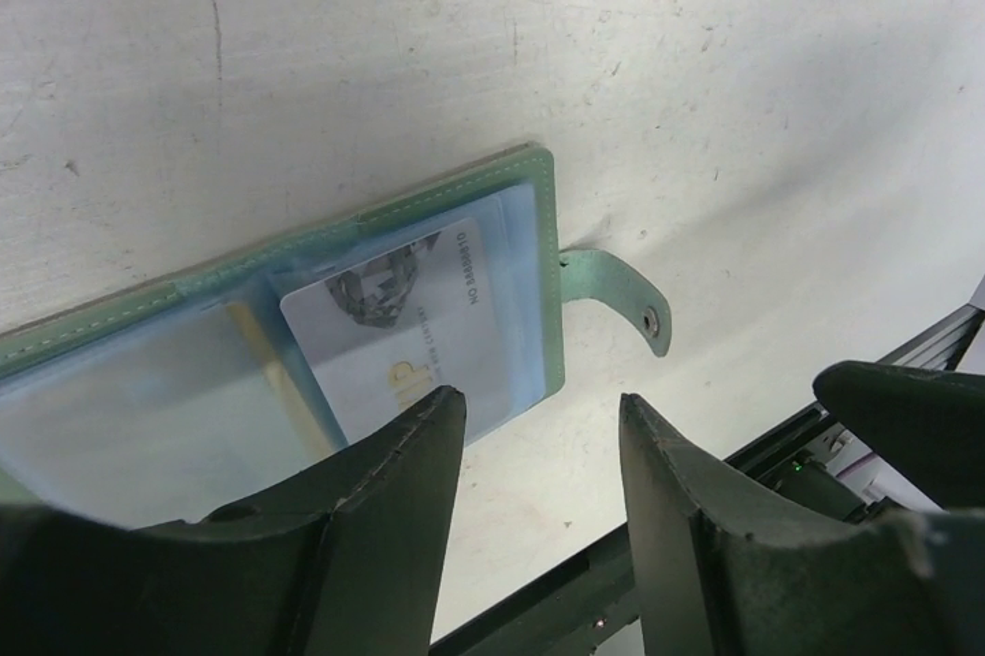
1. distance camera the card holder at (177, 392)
5.7 inches
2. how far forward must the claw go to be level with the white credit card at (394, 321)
1.1 inches
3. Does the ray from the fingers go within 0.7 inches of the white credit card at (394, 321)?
no
